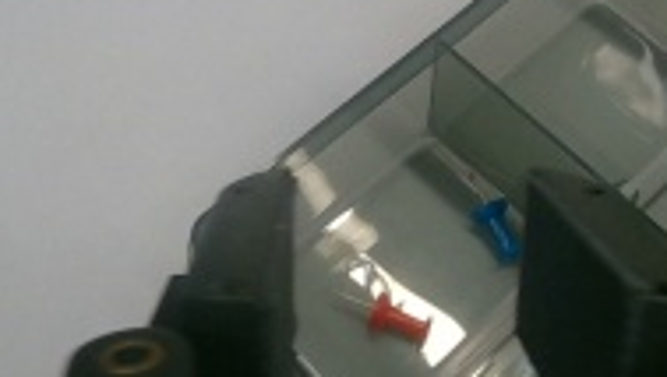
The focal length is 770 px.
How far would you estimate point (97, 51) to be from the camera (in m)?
0.21

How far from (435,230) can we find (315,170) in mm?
38

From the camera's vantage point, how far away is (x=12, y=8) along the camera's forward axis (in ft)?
0.71

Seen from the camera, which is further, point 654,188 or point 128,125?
point 128,125

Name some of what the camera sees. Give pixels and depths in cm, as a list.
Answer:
- red pushpin (393, 318): 17.1 cm

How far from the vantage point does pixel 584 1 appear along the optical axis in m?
0.20

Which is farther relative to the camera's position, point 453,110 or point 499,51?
point 499,51

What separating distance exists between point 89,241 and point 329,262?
0.06 m

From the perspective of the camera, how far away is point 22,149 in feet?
0.65

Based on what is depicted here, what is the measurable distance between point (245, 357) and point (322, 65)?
0.453 feet

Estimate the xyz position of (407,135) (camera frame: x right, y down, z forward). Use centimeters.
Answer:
(1.8, -1.2, 18.2)

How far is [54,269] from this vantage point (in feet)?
0.60

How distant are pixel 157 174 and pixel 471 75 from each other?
84 millimetres

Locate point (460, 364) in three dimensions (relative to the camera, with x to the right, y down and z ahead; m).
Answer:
(0.027, 0.037, 0.161)

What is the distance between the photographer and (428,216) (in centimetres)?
18.2

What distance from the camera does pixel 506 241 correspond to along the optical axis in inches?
6.85

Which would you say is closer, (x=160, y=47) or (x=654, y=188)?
(x=654, y=188)

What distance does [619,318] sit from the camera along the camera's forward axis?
2.96 inches
